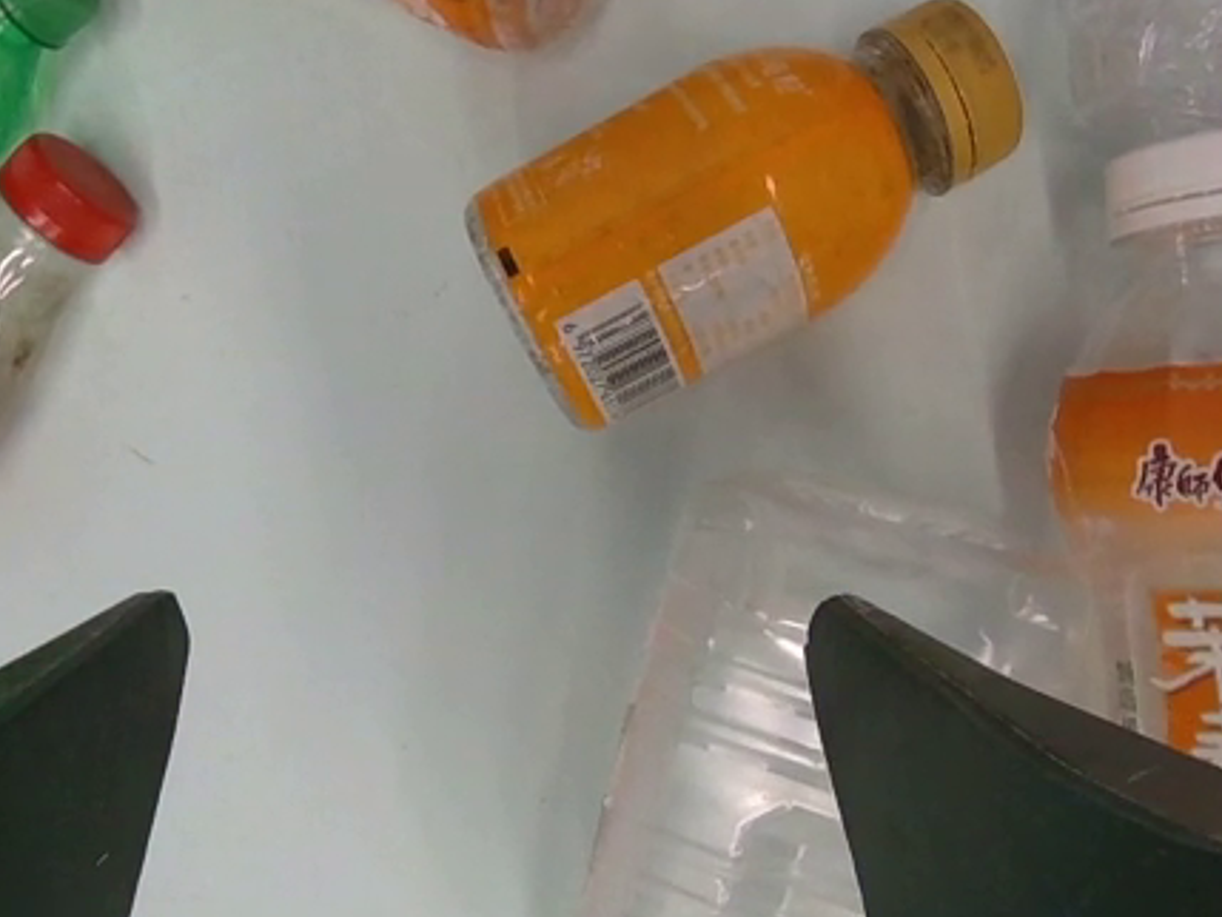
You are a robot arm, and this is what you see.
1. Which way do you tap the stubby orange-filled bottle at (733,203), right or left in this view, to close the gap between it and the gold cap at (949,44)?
right
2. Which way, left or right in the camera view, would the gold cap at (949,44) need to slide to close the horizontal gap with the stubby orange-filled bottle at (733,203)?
left
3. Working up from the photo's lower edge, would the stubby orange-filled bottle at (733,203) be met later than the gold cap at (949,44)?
no
